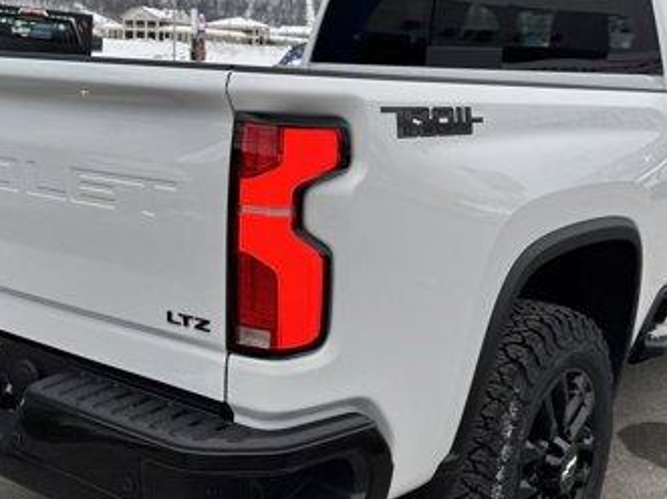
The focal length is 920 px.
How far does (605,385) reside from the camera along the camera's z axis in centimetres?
272

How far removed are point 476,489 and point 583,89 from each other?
3.75ft

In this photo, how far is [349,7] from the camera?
406 cm

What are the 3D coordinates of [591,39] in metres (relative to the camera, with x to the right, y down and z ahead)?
(0.97, -0.79, 3.40)

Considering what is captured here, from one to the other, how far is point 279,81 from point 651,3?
2.05 m

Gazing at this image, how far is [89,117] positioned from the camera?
194 cm

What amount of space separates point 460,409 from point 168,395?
0.67 meters

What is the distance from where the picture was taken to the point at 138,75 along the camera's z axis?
6.00ft

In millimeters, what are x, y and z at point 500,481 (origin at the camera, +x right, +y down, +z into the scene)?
(409, 567, 2269)

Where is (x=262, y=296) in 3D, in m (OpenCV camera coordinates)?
(-0.13, 0.09, 1.75)

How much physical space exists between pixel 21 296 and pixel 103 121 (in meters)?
0.53

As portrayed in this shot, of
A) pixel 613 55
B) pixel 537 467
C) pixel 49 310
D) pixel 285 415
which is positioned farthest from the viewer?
pixel 613 55

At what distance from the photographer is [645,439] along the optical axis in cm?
387

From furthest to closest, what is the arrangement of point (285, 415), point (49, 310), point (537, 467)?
1. point (537, 467)
2. point (49, 310)
3. point (285, 415)

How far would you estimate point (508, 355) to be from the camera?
233cm

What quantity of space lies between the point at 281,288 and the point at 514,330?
2.88 ft

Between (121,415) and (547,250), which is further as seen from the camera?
(547,250)

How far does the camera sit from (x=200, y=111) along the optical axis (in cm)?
176

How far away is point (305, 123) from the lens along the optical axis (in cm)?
169

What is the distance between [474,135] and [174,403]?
0.87 meters

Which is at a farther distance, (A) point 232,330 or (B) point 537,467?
(B) point 537,467

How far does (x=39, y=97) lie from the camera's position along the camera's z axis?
2.03 m

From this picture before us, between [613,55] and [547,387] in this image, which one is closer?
[547,387]
